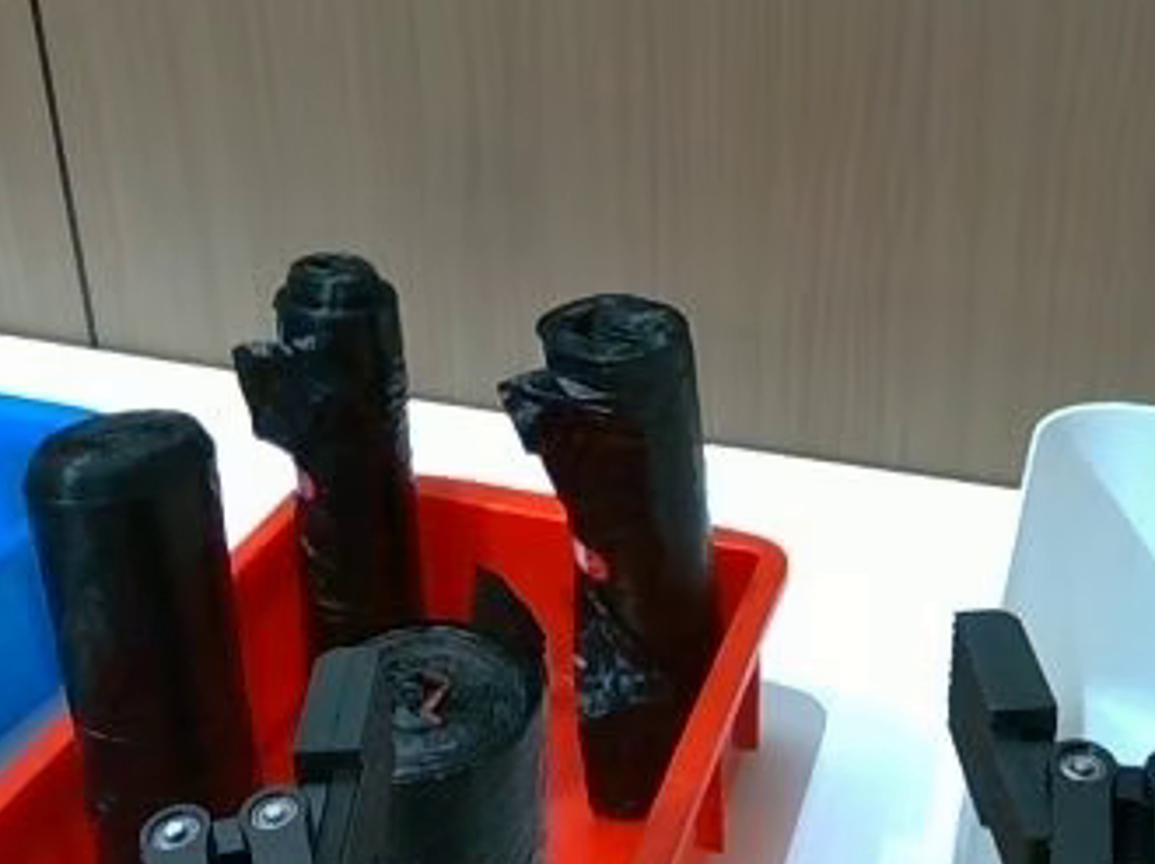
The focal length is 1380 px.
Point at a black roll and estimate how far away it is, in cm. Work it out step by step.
Location: (127, 515)
Edges: (72, 706), (241, 681)
Apparent size = sqrt((241 - 72)^2 + (706 - 681)^2) = 171 px
True size ≈ 4.1 cm
Depth = focal length * true size / apparent size = 1380 * 4.1 / 171 = 33.1 cm
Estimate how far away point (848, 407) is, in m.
0.638
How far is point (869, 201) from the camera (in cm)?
59.9
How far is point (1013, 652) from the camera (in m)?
0.149
